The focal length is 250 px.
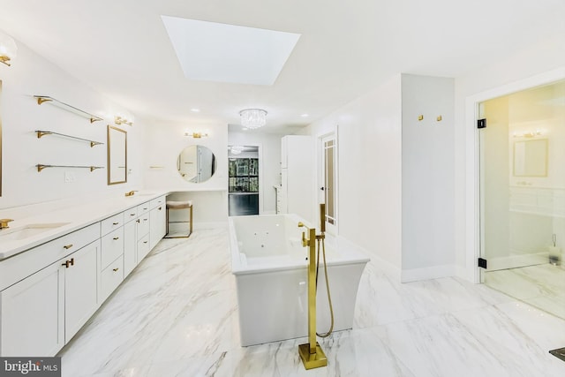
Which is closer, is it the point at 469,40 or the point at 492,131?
the point at 469,40

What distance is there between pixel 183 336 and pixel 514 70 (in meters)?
3.64

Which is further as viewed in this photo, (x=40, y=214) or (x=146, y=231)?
(x=146, y=231)

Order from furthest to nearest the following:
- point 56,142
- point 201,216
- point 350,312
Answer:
point 201,216, point 56,142, point 350,312

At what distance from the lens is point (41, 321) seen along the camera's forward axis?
142 cm

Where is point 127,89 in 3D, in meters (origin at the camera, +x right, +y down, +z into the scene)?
(-1.95, -1.24, 3.10)

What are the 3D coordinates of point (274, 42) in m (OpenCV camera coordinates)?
(-0.09, -1.55, 2.62)

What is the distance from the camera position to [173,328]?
6.36 feet

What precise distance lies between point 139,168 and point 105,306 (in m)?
3.07

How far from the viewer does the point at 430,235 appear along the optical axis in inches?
110

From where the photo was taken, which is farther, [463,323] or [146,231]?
[146,231]

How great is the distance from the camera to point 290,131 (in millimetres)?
6246

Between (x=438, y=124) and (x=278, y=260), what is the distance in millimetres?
2466

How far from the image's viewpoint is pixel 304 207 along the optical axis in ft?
17.6

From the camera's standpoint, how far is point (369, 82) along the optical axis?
291 cm

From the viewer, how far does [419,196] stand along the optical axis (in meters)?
2.75

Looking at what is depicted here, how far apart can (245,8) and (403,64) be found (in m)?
1.65

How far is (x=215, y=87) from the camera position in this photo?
10.1ft

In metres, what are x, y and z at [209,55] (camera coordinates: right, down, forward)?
(-0.79, -1.45, 2.68)

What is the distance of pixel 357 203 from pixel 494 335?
6.60 ft

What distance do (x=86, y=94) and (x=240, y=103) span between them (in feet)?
6.17

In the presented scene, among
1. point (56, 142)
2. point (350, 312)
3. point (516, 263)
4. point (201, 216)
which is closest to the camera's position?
point (350, 312)

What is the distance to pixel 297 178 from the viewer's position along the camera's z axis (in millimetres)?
5285
